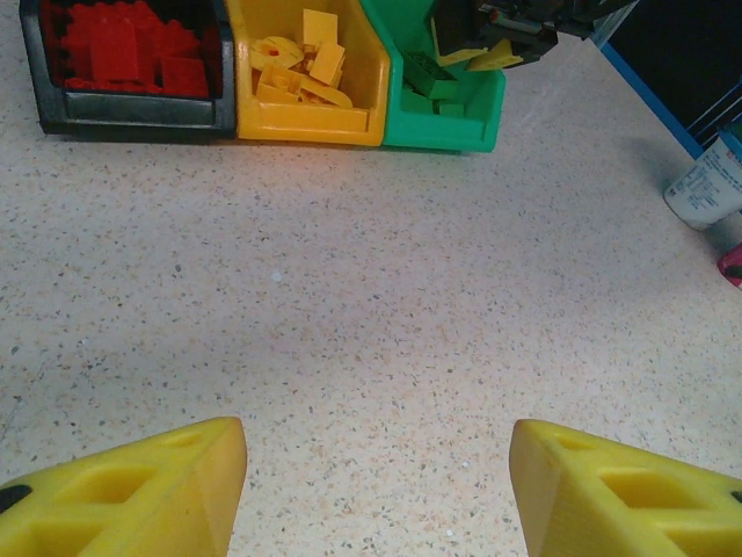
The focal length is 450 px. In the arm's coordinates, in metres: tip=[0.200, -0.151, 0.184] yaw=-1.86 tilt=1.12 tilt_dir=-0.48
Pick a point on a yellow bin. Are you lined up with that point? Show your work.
Yellow bin: pixel (256, 20)
Spot straight below the gripper: (255, 530)
Error right in the picture ≈ -0.068 m
Error up in the picture ≈ 0.411 m
Picture right, in the arm's axes = (cos(yaw), sin(yaw)) = (cos(-1.86), sin(-1.86)) = (-0.285, -0.958)
Picture up, in the arm's axes = (-sin(yaw), cos(yaw)) = (0.958, -0.285)
Move = error right * picture right + error up * picture up = -0.068 * (-0.285, -0.958) + 0.411 * (0.958, -0.285) = (0.413, -0.052) m
New position = tip + move = (0.200, -0.151) + (0.413, -0.052) = (0.613, -0.203) m
Length of the move = sqrt(0.413^2 + (-0.052)^2) = 0.416 m
Lined up (within 0.02 m)? 0.416 >= 0.02, so no
